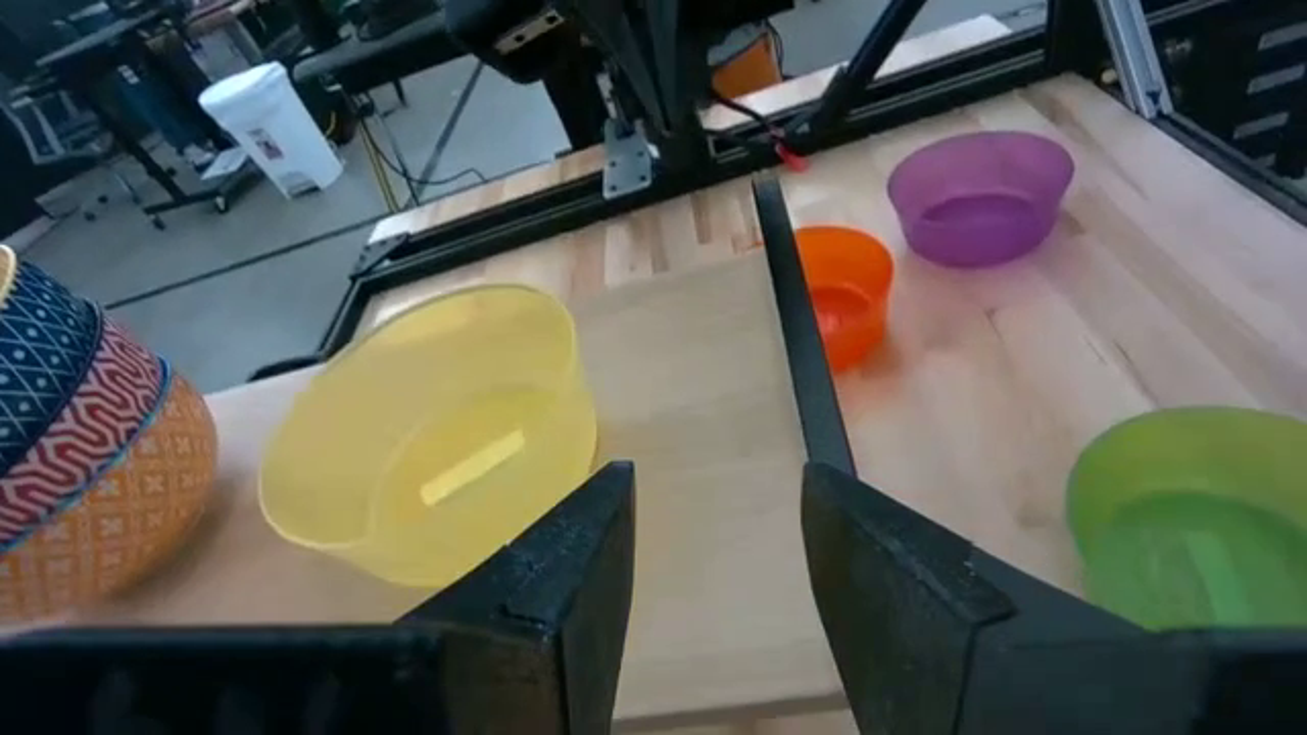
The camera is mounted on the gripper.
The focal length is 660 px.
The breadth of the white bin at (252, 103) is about 39 centimetres.
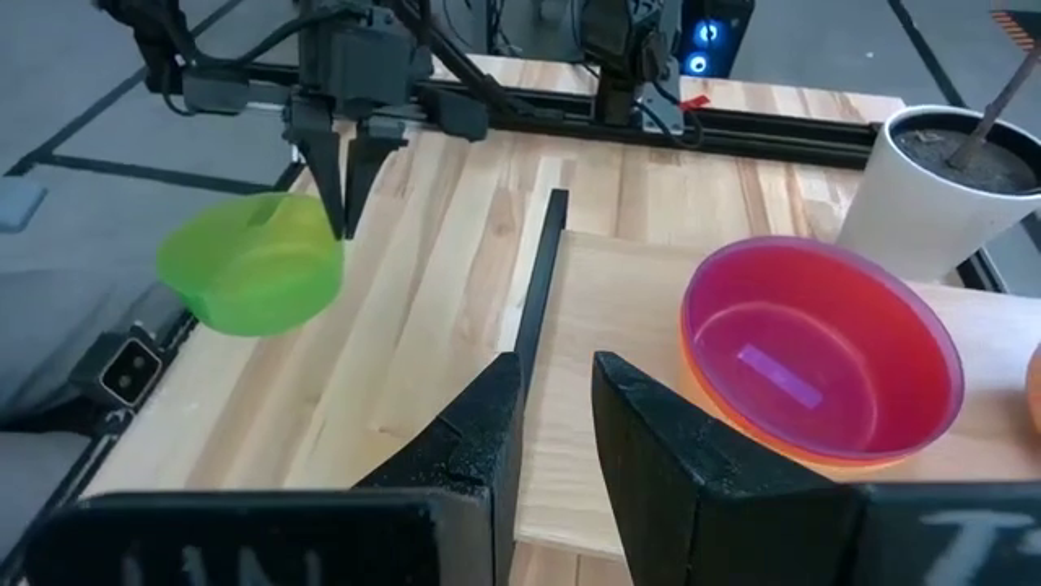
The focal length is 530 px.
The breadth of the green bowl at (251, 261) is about 10 centimetres.
